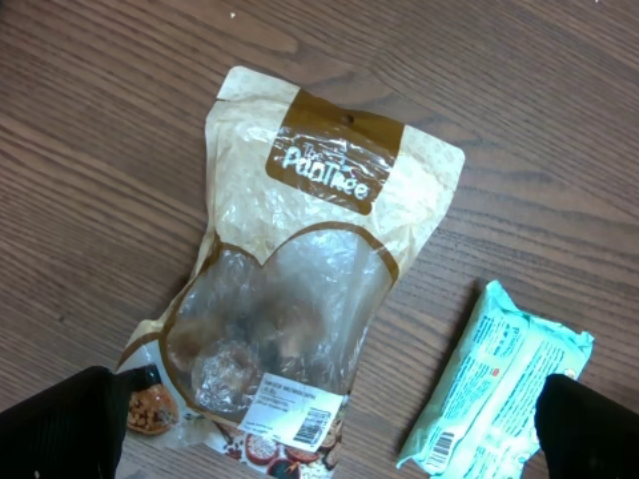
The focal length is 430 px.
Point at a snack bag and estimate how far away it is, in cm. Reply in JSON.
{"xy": [333, 180], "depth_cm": 25.3}
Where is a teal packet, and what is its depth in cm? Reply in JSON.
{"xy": [473, 441], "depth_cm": 26.3}
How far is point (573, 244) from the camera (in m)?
0.286
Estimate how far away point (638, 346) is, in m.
0.290
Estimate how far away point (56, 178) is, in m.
0.259
